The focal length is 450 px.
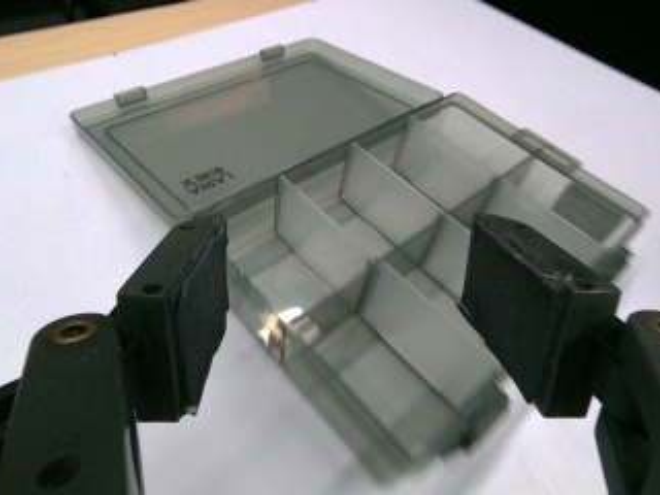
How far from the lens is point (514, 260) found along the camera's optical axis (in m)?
0.087

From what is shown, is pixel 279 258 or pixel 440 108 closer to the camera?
pixel 279 258

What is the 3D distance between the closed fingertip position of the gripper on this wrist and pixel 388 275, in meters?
0.075

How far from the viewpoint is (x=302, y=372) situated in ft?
0.584

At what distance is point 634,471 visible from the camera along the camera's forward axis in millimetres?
64

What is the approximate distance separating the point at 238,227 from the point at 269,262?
0.024m

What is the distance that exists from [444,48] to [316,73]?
0.502ft

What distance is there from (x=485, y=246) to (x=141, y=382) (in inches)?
2.87

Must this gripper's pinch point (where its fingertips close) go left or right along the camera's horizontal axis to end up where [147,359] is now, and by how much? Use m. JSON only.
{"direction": "left", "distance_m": 0.038}

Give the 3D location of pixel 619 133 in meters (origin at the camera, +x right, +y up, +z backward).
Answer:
(0.240, 0.095, -0.373)

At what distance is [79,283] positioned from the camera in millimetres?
207

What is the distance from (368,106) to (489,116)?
8.7 centimetres

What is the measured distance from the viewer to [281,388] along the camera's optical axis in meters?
0.190

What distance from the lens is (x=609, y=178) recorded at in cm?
32.8

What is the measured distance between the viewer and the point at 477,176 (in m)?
0.247

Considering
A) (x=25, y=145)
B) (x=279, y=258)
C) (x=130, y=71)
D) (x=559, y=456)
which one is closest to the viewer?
(x=559, y=456)

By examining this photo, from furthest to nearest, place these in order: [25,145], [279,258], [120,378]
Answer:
[25,145] > [279,258] > [120,378]

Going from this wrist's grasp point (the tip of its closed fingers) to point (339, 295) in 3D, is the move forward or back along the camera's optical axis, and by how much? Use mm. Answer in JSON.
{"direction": "forward", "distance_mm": 71}

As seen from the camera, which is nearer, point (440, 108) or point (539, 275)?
point (539, 275)

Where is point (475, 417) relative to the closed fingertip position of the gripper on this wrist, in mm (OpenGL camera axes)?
(43, -57, -44)

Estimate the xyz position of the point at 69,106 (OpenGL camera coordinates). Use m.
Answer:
(-0.172, 0.093, -0.288)

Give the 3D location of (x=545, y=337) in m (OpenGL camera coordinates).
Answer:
(0.037, -0.016, -0.078)

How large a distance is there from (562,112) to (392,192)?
238 millimetres

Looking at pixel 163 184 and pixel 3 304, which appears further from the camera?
pixel 163 184

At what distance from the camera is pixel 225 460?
0.552ft

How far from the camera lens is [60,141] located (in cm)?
26.7

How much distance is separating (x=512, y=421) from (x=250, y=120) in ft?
0.754
